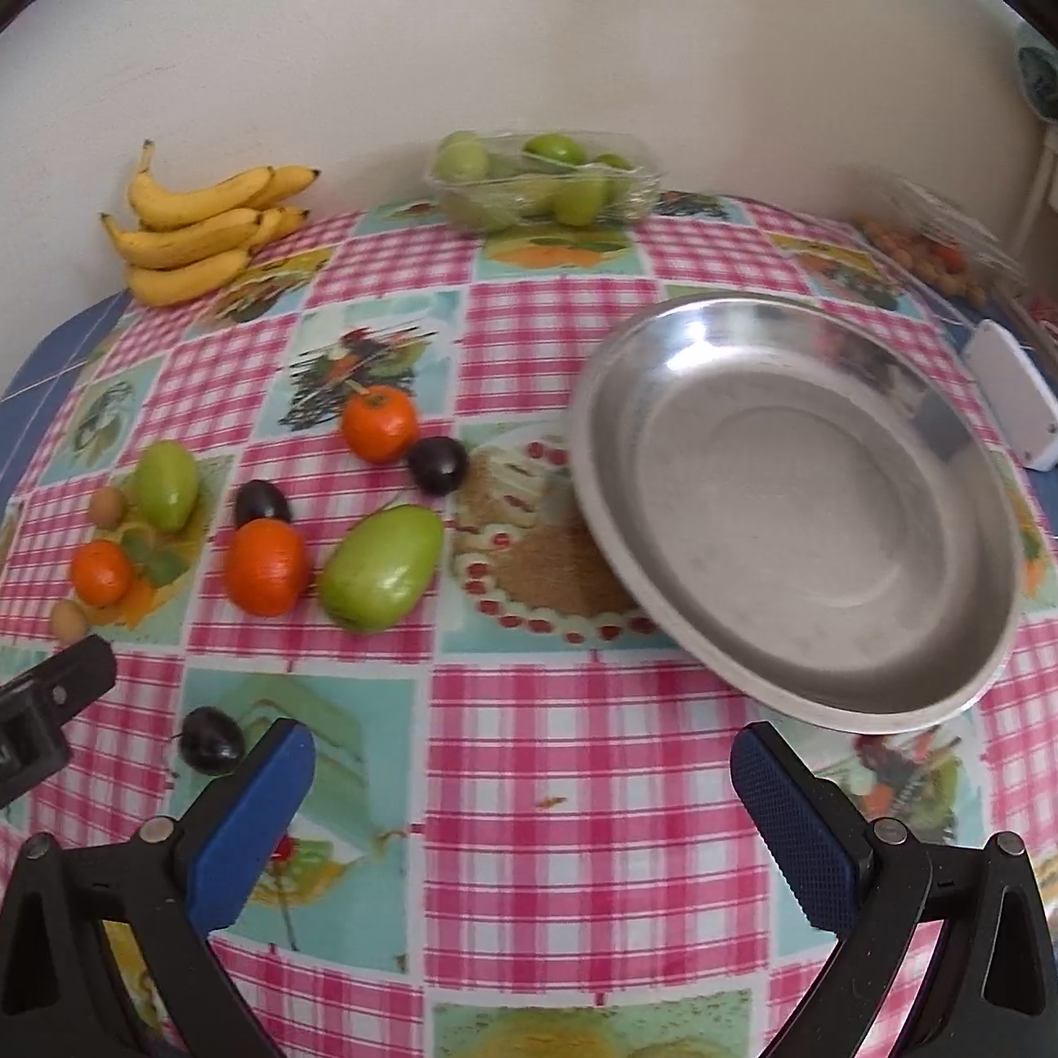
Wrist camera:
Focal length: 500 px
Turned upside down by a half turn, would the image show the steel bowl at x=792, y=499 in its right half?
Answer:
No.
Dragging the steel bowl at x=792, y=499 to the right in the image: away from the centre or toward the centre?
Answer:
Away from the centre.
